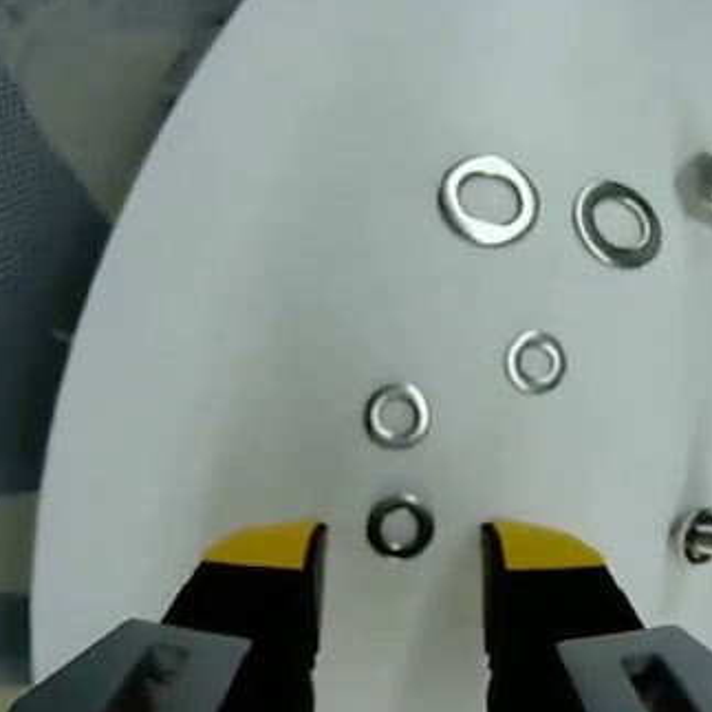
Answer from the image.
the small steel washer @ 397,393 how wide
Answer in inches.
0.7 inches

Camera distance of the small steel washer @ 397,393? Answer in inches.
5.4 inches

